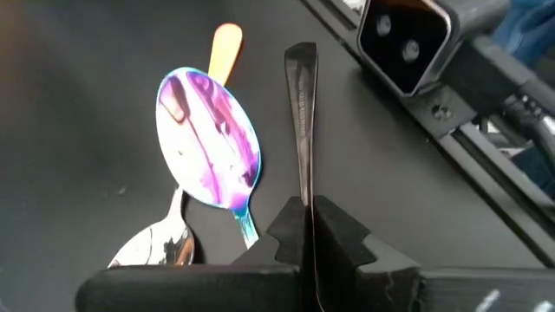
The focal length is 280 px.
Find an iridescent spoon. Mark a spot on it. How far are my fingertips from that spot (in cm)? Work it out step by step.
Where the fingertips would meet: at (305, 207), depth ≈ 11.0 cm
Iridescent spoon: at (209, 142), depth ≈ 12.6 cm
Forward = object depth - fingertip depth = 12.6 - 11.0 = 1.6 cm
Right of the fingertips ≈ -4.2 cm
Down from the fingertips ≈ -2.6 cm
Straight-line distance = √(forward² + right² + down²) = √(1.6² + (-4.2)² + (-2.6)²) = 5.2 cm
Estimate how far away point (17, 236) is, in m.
0.139
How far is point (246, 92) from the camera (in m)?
0.157
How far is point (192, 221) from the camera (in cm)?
12.9
